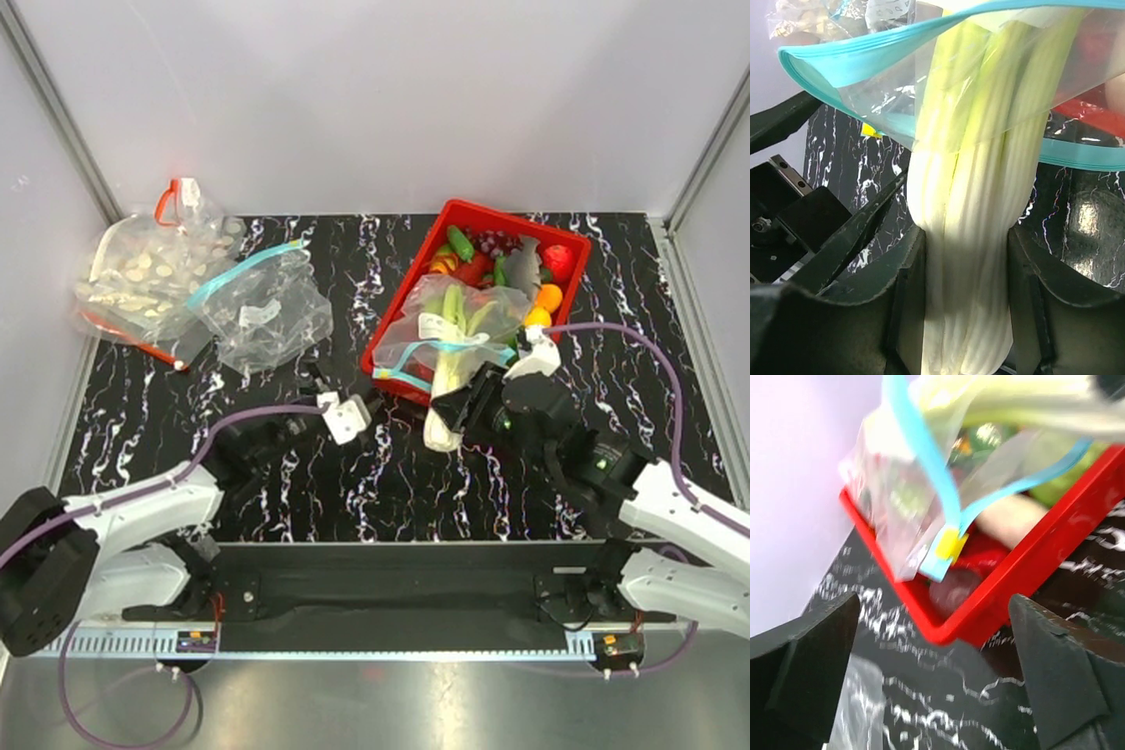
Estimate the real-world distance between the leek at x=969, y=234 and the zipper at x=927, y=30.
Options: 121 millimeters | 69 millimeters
69 millimeters
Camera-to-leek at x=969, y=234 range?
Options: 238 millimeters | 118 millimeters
118 millimeters
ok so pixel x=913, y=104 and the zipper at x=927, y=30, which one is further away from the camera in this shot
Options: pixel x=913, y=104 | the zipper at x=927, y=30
pixel x=913, y=104
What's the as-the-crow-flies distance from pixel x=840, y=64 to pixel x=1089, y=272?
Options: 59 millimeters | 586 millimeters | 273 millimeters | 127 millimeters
273 millimeters
